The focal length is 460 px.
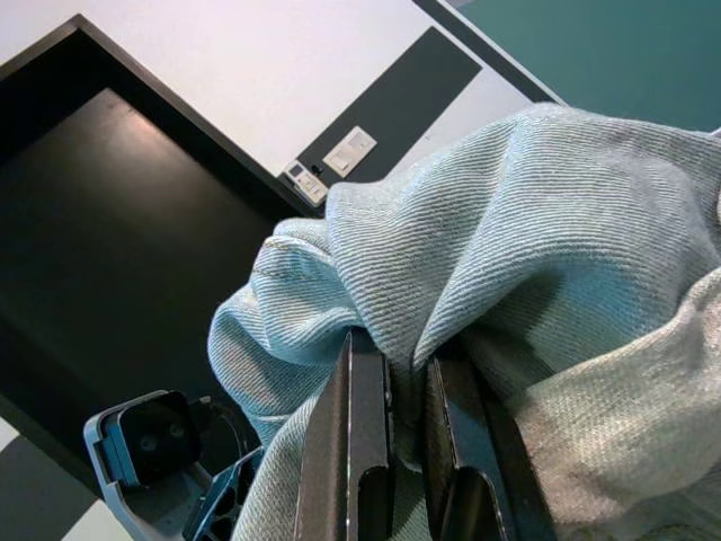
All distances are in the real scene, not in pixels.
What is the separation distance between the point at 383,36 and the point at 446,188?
132.4cm

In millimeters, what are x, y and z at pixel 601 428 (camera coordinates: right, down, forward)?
(41, 28, 77)

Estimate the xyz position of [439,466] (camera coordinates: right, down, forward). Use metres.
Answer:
(0.013, 0.034, 0.076)

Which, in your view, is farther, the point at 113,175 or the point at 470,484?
the point at 113,175

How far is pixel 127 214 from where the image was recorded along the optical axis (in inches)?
40.76

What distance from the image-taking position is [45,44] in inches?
39.71

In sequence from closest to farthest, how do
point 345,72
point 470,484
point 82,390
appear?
point 470,484 < point 82,390 < point 345,72

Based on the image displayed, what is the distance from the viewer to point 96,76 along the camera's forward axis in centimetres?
109.0

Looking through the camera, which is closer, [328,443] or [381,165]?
[328,443]

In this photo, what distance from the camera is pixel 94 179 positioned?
3.409 ft

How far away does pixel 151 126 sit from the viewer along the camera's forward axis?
1088 mm

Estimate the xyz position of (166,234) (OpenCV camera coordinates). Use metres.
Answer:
(-0.447, -0.067, 1.041)

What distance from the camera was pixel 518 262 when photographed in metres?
0.08

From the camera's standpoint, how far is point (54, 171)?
1.03m

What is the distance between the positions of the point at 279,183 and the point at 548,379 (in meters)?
1.04

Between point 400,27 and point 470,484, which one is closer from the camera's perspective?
point 470,484

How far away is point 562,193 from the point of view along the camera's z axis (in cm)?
8.7

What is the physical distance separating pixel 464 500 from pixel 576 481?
0.069 ft

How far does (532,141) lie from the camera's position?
0.10m

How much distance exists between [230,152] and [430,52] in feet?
2.12

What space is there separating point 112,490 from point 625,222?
0.846 ft

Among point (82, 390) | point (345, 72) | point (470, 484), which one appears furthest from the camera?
point (345, 72)

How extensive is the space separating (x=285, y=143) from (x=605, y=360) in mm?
1141
